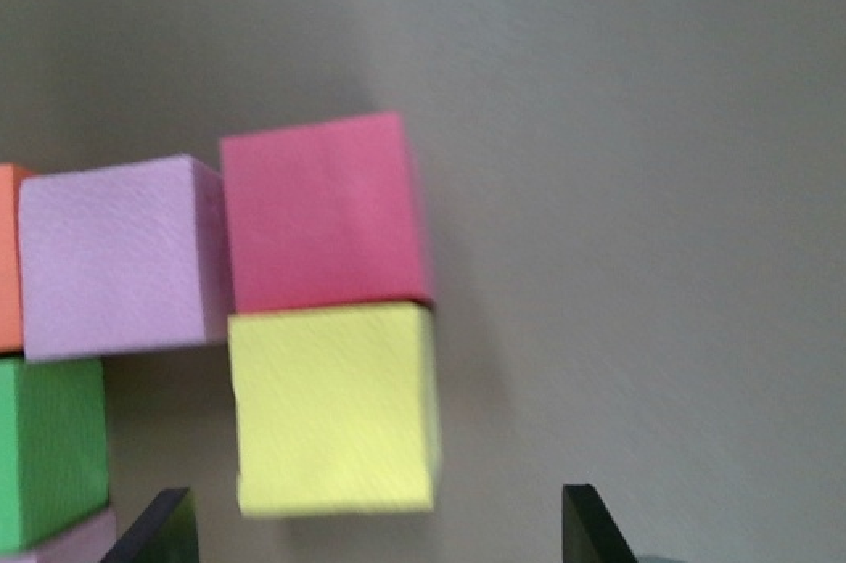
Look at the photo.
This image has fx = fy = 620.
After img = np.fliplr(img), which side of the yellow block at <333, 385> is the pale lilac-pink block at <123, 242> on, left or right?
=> Right
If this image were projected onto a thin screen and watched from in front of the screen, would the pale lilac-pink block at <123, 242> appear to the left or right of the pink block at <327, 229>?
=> Left
